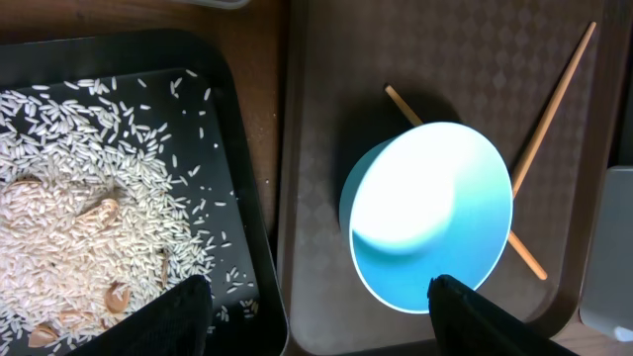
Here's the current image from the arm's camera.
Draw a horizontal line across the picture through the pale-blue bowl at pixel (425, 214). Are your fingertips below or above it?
Below
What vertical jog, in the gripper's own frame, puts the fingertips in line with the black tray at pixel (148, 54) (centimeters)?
5.7 cm up
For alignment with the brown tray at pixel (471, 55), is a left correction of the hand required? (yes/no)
No
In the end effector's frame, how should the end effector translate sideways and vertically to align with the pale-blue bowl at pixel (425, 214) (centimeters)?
8.0 cm to the right, 5.7 cm down
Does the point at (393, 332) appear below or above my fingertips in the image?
Below
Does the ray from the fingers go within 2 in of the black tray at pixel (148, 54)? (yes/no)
No
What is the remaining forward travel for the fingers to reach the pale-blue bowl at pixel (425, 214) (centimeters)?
Approximately 13.3 cm
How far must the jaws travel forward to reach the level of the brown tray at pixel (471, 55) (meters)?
Approximately 0.190 m
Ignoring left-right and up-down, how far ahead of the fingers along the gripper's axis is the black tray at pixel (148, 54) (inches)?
Approximately 4.1 in
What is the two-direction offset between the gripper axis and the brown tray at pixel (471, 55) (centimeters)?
11.7 cm to the right, 4.9 cm up
